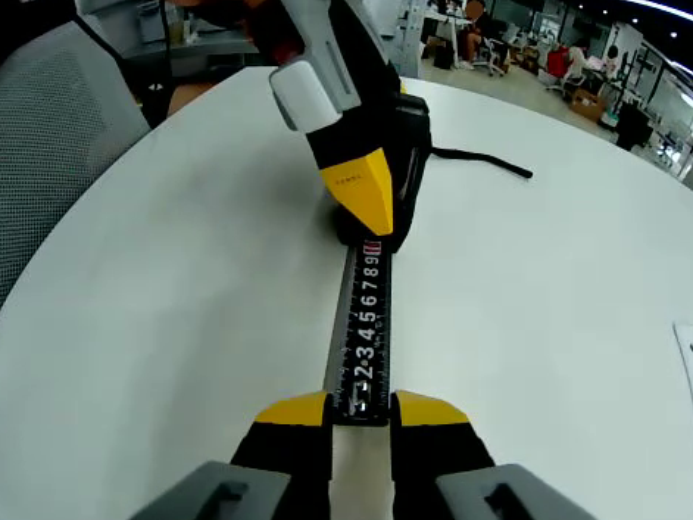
Compute the depth of the blade at 364,323 in camera coordinates. No need to be exact. Don't use digits. Answer: fifteen centimetres
Range to pixel 386,455? No need to be exact. Don't use digits. Answer: twelve centimetres
Find the distance between pixel 178,149 and the camera. No need to be exact. Don't use digits. Answer: twenty-seven centimetres
In three-dimensional space, how far apart are pixel 424,186 and the blade at 364,323? No need to be exact. Don't use digits. Answer: fifteen centimetres
Give me the range from the camera to pixel 424,186. No need to be exact. Don't use digits. Answer: twenty-five centimetres
Which of pixel 383,150 or pixel 408,56 is the shorter distance from the camera? Answer: pixel 383,150
